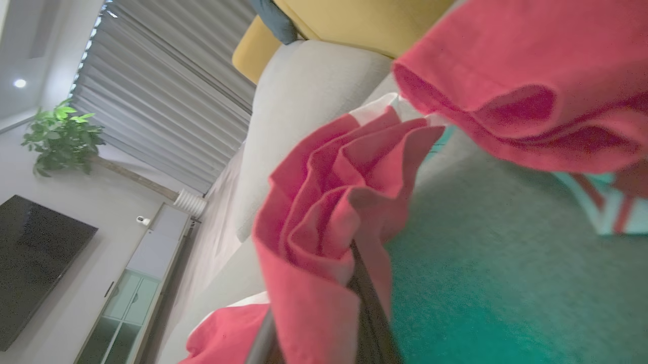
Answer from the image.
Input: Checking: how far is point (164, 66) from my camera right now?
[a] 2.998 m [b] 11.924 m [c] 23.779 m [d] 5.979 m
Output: a
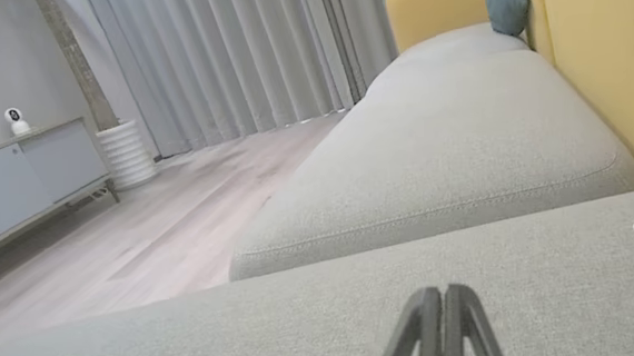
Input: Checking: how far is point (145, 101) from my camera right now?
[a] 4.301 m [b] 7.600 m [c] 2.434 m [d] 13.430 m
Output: a
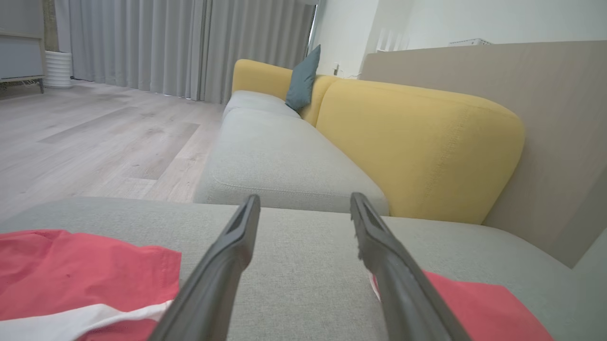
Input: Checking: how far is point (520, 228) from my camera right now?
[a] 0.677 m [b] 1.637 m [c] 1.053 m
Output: a
